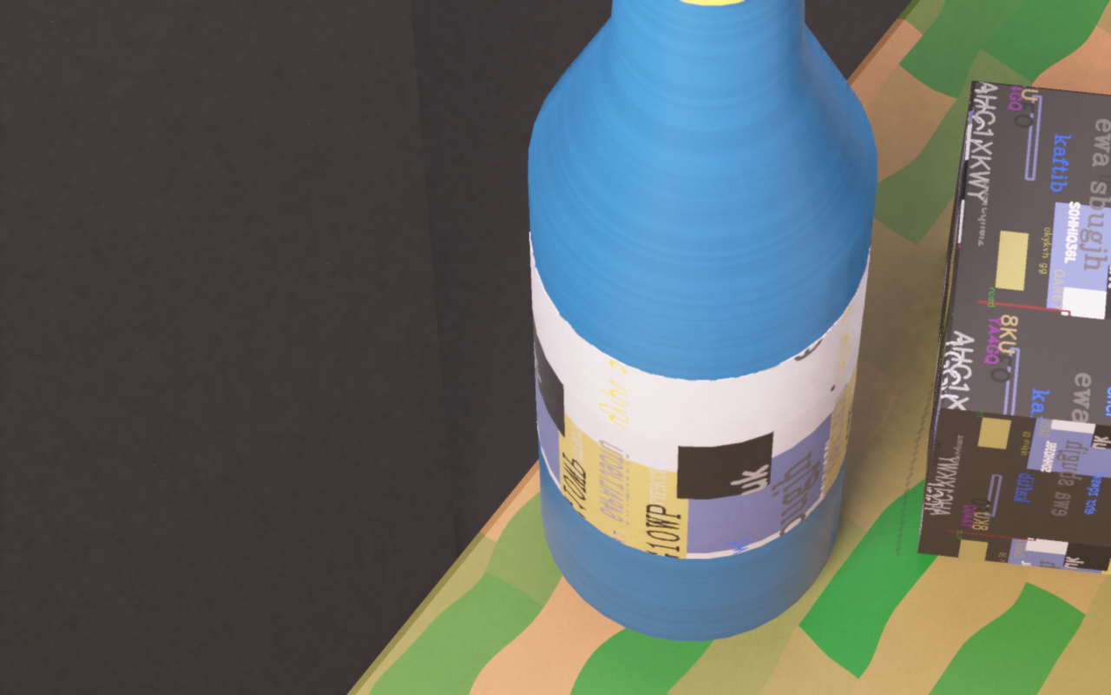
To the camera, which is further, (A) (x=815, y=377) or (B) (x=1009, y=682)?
(B) (x=1009, y=682)

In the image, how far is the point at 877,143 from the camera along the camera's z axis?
88.1 cm

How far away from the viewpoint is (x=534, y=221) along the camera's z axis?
2.371ft

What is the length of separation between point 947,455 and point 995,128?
2.51 inches

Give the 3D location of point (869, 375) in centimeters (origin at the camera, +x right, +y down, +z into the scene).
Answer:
(6.4, 0.6, 85.6)

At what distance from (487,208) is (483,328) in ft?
0.190

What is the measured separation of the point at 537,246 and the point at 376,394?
0.793m

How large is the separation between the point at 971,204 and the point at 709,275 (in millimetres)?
111

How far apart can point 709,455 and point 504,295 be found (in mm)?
1035

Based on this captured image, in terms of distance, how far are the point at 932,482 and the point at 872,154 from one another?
0.356 feet

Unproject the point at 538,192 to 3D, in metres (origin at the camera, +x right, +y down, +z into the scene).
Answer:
(-0.003, -0.026, 0.715)

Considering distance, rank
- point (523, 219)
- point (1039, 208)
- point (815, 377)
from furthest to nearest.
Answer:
point (523, 219) → point (1039, 208) → point (815, 377)

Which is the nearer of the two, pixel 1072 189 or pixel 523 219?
pixel 1072 189

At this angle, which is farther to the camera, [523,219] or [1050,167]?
[523,219]

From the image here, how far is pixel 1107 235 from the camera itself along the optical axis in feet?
2.603

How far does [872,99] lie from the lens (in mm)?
885

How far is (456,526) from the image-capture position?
5.704ft

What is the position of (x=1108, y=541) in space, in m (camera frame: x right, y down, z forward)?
(0.108, 0.038, 0.821)

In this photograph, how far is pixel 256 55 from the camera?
1.252 meters

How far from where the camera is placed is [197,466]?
4.600ft

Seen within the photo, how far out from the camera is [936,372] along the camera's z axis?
2.750 feet

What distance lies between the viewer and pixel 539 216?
28.19 inches

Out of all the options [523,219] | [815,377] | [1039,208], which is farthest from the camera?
[523,219]
